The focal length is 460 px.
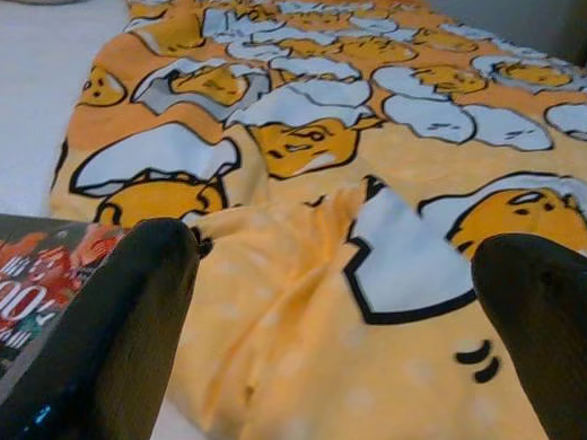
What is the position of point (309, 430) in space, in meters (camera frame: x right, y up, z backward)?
(0.006, -0.078, -0.172)

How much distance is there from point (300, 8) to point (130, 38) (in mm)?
474

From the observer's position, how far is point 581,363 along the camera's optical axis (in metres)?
0.069

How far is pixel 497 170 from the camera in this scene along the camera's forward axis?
0.439 metres

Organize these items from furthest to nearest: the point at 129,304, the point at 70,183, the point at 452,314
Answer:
the point at 70,183 > the point at 452,314 > the point at 129,304

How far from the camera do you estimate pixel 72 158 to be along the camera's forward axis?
0.403 m

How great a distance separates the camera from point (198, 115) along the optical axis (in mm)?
489

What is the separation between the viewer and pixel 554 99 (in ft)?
2.083

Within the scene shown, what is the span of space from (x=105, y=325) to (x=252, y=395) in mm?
141

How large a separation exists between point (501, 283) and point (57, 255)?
0.861 ft

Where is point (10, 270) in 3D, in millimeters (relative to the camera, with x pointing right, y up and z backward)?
(-166, -29, -275)

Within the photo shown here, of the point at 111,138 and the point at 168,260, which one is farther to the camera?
the point at 111,138

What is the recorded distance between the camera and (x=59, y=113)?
1.663ft

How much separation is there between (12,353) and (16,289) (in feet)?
0.147

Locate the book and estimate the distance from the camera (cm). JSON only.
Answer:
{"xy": [10, 280], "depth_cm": 26.8}

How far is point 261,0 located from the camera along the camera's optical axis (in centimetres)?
102.0

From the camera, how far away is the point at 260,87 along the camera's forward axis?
588 millimetres

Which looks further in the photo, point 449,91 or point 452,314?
point 449,91
